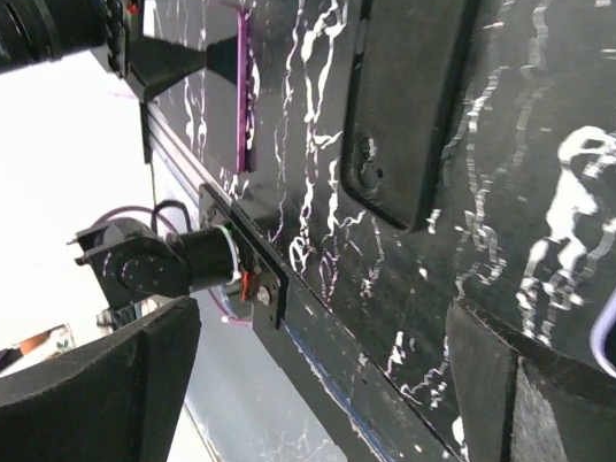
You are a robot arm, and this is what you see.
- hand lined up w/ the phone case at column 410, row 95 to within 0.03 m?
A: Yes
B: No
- B: No
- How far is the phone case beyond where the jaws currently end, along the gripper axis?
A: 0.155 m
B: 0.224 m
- A: 0.155 m
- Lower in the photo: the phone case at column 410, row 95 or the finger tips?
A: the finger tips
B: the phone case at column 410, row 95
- A: the finger tips
